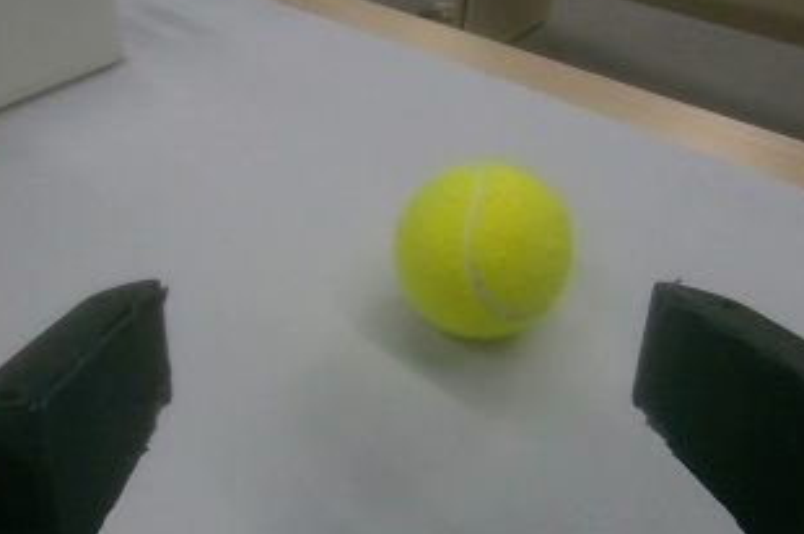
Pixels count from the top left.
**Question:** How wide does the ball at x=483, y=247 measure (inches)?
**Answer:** 2.5 in

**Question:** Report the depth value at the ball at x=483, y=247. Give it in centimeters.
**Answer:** 18.9 cm

